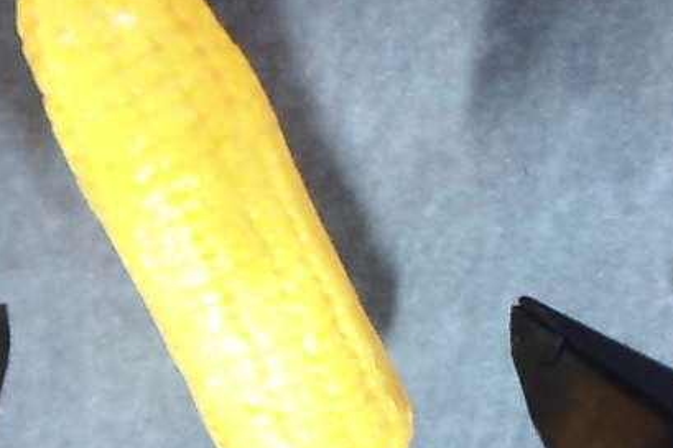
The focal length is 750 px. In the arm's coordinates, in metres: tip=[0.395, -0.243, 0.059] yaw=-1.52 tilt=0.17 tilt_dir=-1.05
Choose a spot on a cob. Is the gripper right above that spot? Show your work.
Cob: at (208, 274)
Going straight down, the gripper lands at: (258, 316)
Gap right in the image ≈ -0.009 m
Gap up in the image ≈ 0.008 m
Image right, in the arm's axes = (cos(yaw), sin(yaw)) = (cos(-1.52), sin(-1.52)) = (0.051, -0.999)
Image up, in the arm's axes = (-sin(yaw), cos(yaw)) = (0.999, 0.051)
Move = gap right × image right + gap up × image up = -0.009 × (0.051, -0.999) + 0.008 × (0.999, 0.051) = (0.008, 0.009) m
Goal = tip + move = (0.395, -0.243) + (0.008, 0.009) = (0.403, -0.234) m
Length of the move = √(0.008² + 0.009²) = 0.012 m
Lined up (within 0.02 m)? 0.012 < 0.02, so yes
